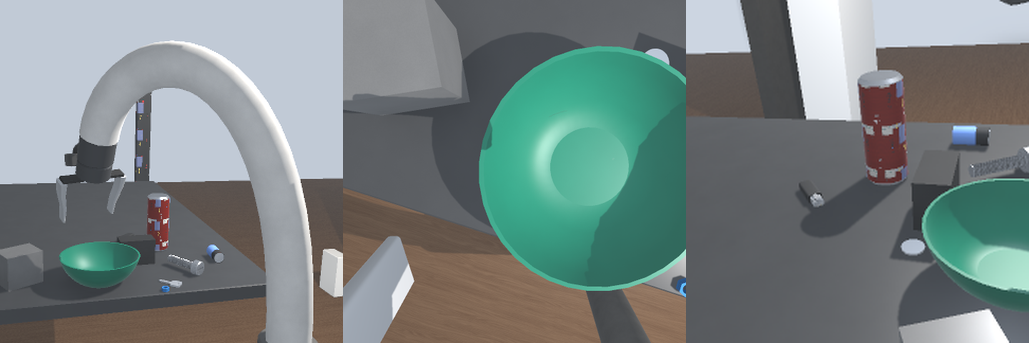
sideways and up-down TCP shift to the block @ 388,56 (inches; positive means right and up): [-3.6, 2.1]
the block @ 388,56 offset from the gripper tips along pointing direction (inches): 4.0
